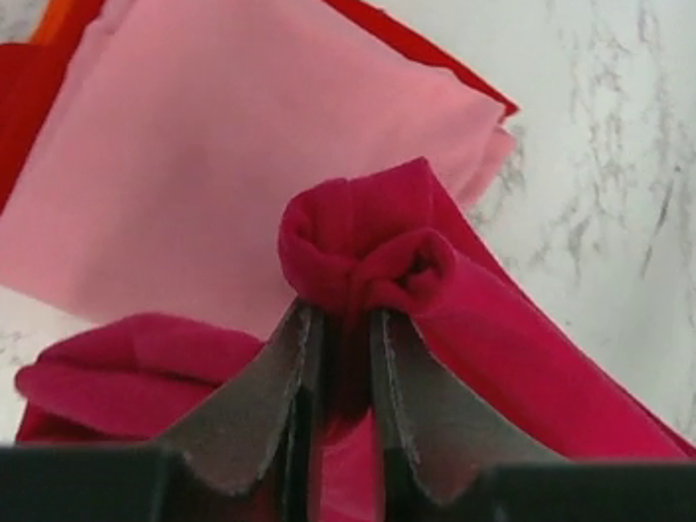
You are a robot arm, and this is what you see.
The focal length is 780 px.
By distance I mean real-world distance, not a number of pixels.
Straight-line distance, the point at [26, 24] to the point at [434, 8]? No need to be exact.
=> about 10 in
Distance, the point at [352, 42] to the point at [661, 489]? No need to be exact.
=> about 15 in
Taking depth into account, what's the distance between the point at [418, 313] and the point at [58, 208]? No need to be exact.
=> about 10 in
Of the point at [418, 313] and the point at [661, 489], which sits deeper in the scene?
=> the point at [418, 313]
